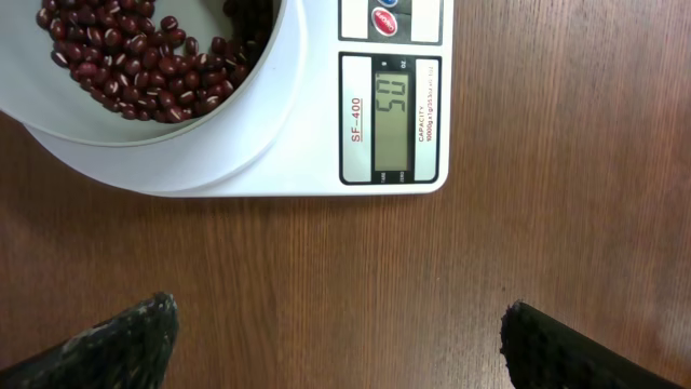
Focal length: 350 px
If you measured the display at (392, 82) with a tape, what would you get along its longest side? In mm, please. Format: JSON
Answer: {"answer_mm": 52}
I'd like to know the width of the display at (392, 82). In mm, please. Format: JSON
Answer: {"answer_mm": 19}
